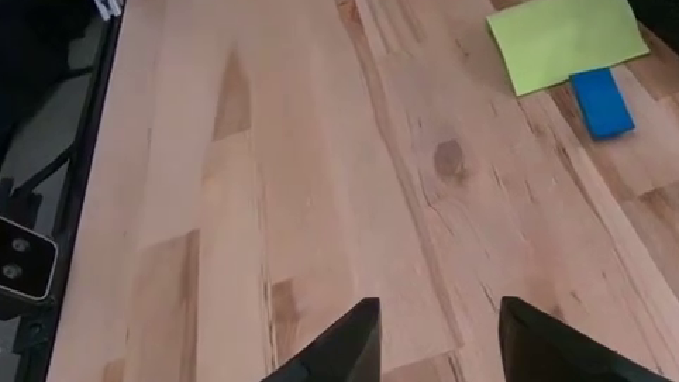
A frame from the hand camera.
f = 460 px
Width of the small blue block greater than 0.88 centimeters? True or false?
True
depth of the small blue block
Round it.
About 23 centimeters
